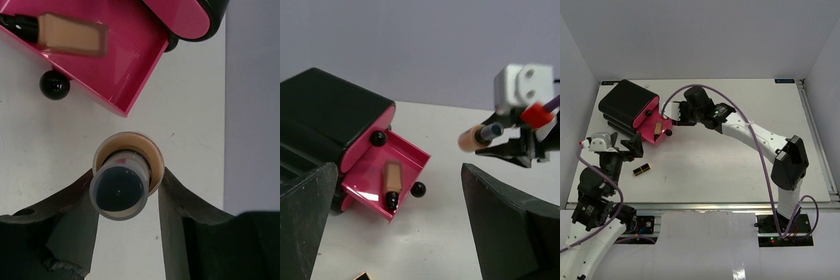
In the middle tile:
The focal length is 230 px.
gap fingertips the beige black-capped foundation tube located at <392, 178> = 27.3 cm.
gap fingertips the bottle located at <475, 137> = 21.2 cm.
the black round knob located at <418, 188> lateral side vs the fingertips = Right.
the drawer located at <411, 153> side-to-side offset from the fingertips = 1.4 cm right.
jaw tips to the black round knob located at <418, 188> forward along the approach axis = 12.0 cm.
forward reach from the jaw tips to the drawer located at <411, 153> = 21.4 cm.
